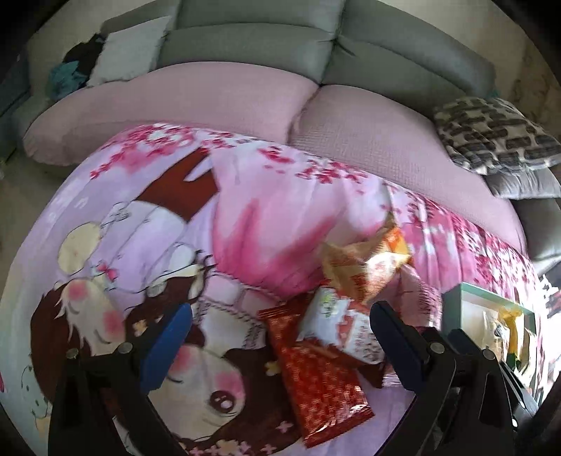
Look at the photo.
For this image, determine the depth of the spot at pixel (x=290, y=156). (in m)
0.272 metres
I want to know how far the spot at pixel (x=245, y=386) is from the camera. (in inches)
5.1 inches
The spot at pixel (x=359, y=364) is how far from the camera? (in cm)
12.5 centimetres
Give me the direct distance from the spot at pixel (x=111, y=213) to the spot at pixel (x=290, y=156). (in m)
0.230 metres
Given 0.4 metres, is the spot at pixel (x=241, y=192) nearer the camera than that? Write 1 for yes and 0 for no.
1
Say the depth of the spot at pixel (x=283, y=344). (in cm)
14.2 centimetres
